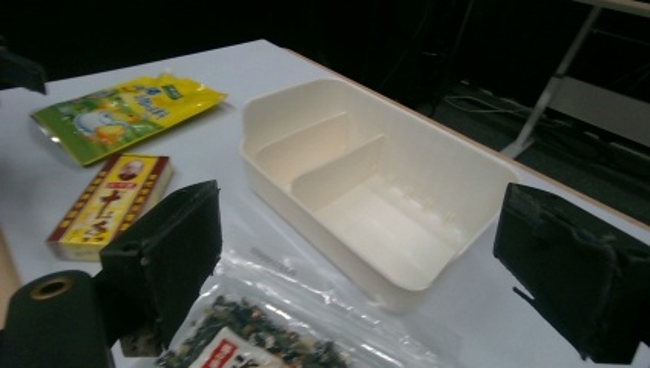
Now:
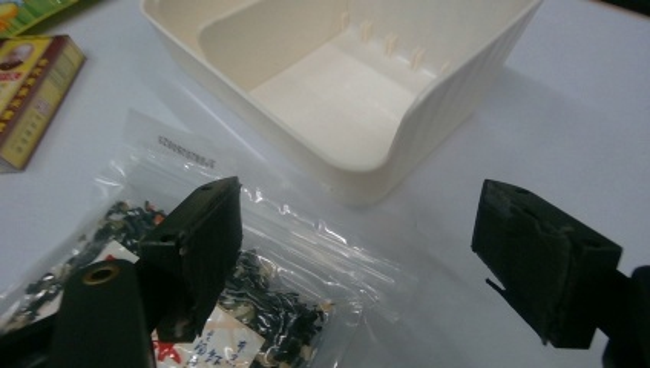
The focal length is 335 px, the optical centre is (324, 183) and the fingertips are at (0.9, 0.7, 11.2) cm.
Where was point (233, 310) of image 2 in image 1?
out of view
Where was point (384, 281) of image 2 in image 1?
out of view
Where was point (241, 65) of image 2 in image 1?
[311, 198]
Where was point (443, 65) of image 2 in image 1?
[447, 213]
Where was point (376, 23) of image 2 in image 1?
[399, 177]
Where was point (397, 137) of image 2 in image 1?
[441, 270]
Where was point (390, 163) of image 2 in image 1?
[431, 286]
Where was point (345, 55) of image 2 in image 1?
[375, 196]
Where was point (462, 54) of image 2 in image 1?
[461, 209]
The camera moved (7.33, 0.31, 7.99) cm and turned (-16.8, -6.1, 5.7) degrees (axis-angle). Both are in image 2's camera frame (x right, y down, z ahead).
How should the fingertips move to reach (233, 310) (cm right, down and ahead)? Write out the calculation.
In image 1: out of view, so can't triangulate
Depth by eye ≈ 14.6 cm
Right of the camera = (x - centre x) × depth / focal length = (233 - 324) × 14.6 / 335 = -4.0 cm
Down from the camera = (y - centre y) × depth / focal length = (310 - 183) × 14.6 / 335 = 5.5 cm
Offset = (right, down, depth) - fingertips = (-4.0, 5.5, 14.6) - (0.9, 0.7, 11.2) = (-4.9, 4.8, 3.4) cm
Is that point where the fingertips would close? no
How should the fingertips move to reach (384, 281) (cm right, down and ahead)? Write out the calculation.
In image 1: out of view, so can't triangulate
Depth by eye ≈ 17.3 cm
Right of the camera = (x - centre x) × depth / focal length = (384 - 324) × 17.3 / 335 = 3.1 cm
Down from the camera = (y - centre y) × depth / focal length = (281 - 183) × 17.3 / 335 = 5.1 cm
Offset = (right, down, depth) - fingertips = (3.1, 5.1, 17.3) - (0.9, 0.7, 11.2) = (2.2, 4.4, 6.1) cm
Is that point where the fingertips would close? no
